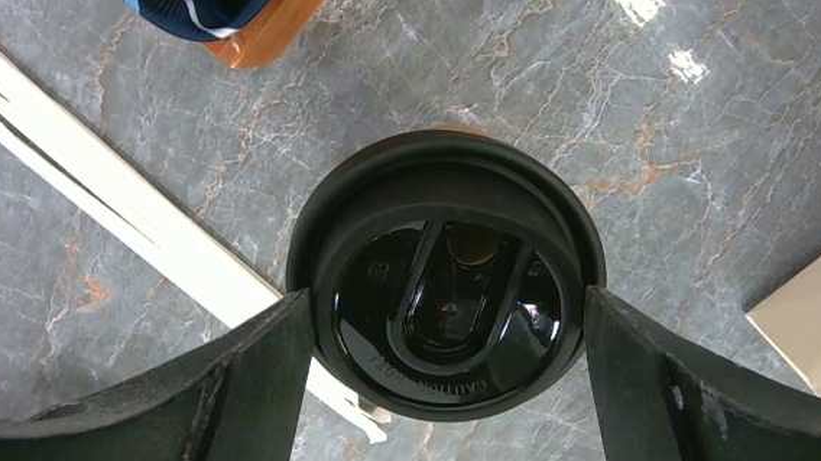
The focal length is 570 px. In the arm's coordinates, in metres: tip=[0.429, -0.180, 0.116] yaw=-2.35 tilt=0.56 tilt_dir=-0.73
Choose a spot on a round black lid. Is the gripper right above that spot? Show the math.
Round black lid: at (447, 295)
Spot straight below the gripper: (448, 302)
Error right in the picture ≈ 0.001 m
Error up in the picture ≈ 0.002 m
Picture right, in the arm's axes = (cos(yaw), sin(yaw)) = (cos(-2.35), sin(-2.35)) = (-0.703, -0.711)
Picture up, in the arm's axes = (-sin(yaw), cos(yaw)) = (0.711, -0.703)
Move = error right · picture right + error up · picture up = 0.001 · (-0.703, -0.711) + 0.002 · (0.711, -0.703) = (0.001, -0.002) m
New position = tip + move = (0.429, -0.180) + (0.001, -0.002) = (0.430, -0.182) m
Distance to move = √(0.001² + (-0.002)²) = 0.002 m
Lined up (within 0.02 m)? 0.002 < 0.02, so yes
